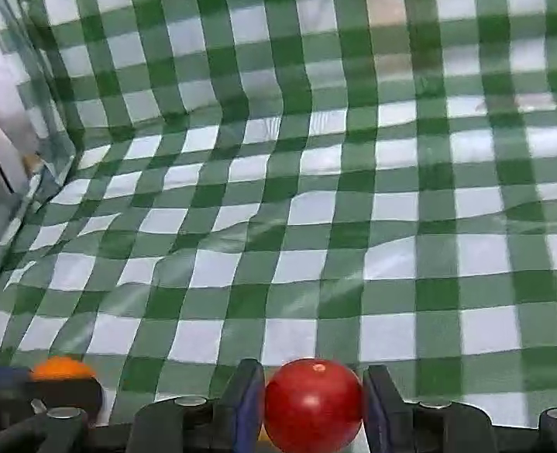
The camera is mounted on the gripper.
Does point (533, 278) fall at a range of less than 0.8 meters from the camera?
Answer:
Yes
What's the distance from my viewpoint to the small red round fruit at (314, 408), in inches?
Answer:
It's 5 inches away.
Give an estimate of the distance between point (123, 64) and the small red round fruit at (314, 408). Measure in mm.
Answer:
About 481 millimeters apart.
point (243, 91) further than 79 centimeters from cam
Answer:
No
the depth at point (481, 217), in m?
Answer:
I'd estimate 0.38 meters.
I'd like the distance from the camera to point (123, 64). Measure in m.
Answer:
It's about 0.54 meters away.
